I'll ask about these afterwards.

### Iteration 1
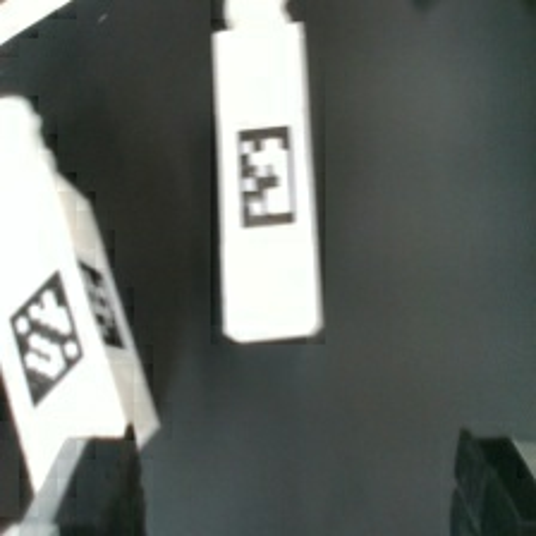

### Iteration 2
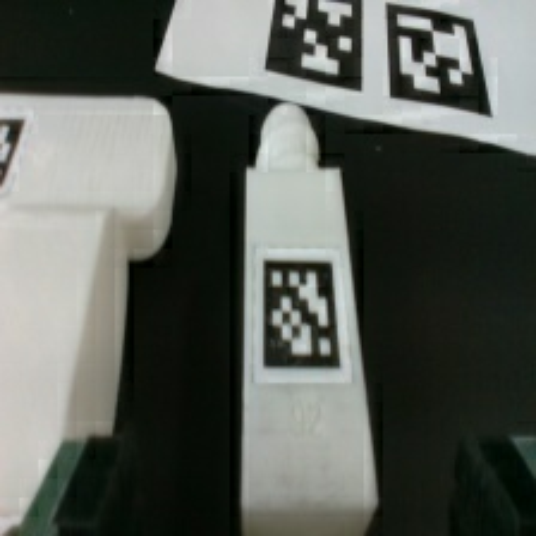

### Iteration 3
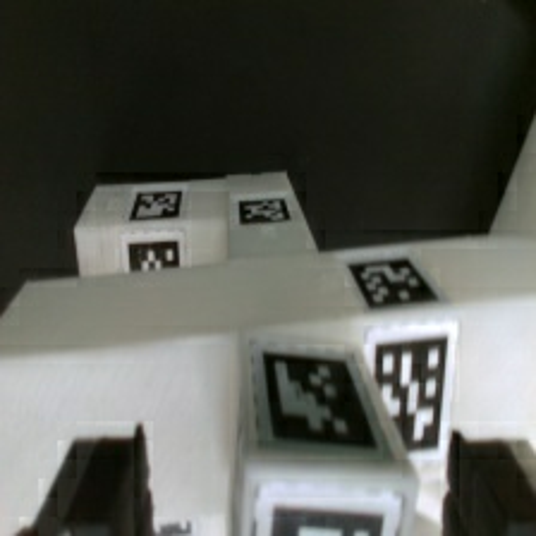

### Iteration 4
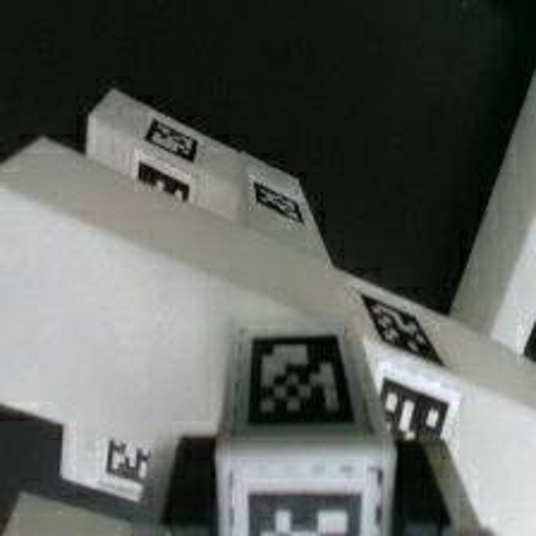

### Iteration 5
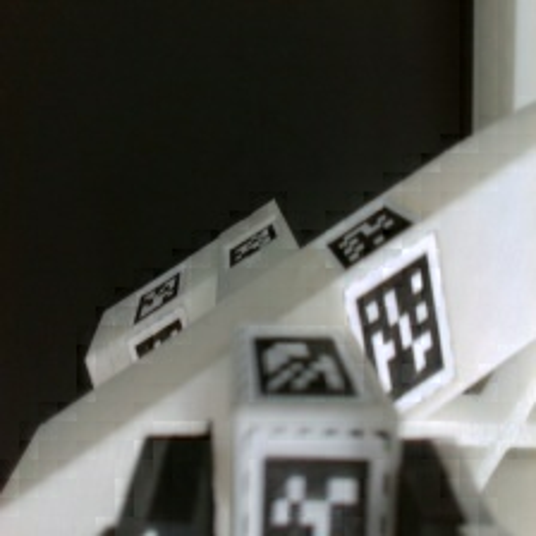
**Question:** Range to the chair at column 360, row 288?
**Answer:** 4.3 inches

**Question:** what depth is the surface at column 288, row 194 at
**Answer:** 7.9 inches

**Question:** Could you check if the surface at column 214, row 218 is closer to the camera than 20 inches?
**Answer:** yes

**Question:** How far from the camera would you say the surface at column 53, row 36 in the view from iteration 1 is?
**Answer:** 6.7 inches

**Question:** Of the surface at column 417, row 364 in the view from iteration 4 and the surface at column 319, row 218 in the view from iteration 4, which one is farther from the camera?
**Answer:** the surface at column 319, row 218 in the view from iteration 4

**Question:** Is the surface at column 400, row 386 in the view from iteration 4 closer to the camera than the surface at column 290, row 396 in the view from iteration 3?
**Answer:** no

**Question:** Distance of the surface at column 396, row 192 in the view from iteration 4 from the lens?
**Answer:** 8.1 inches

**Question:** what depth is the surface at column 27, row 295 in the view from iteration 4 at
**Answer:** 3.8 inches

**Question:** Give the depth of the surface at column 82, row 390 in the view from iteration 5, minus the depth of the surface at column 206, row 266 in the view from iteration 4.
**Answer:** 3.7 inches

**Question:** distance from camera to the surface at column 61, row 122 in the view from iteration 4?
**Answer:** 7.1 inches

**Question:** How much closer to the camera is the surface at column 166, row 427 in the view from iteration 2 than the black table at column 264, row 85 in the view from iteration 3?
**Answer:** 2.3 inches

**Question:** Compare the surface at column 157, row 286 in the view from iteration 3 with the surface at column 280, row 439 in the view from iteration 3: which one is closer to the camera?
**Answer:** the surface at column 280, row 439 in the view from iteration 3

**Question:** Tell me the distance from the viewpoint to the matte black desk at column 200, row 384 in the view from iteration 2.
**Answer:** 4.9 inches

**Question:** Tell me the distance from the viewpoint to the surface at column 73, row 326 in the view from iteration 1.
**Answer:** 5.0 inches

